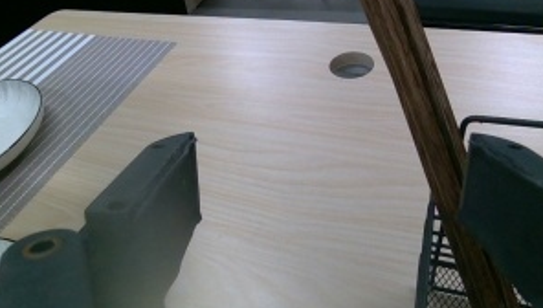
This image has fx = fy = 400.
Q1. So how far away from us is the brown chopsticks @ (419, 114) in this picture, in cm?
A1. 14.7 centimeters.

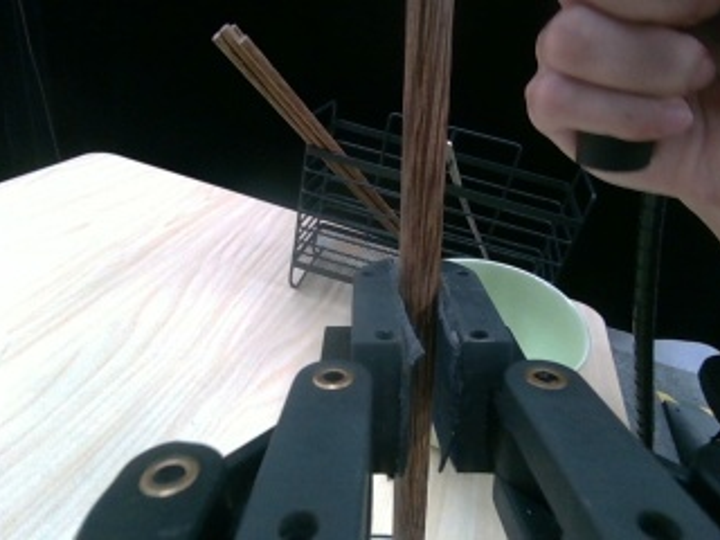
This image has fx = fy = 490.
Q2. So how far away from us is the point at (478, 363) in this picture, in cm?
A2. 7.8 centimeters.

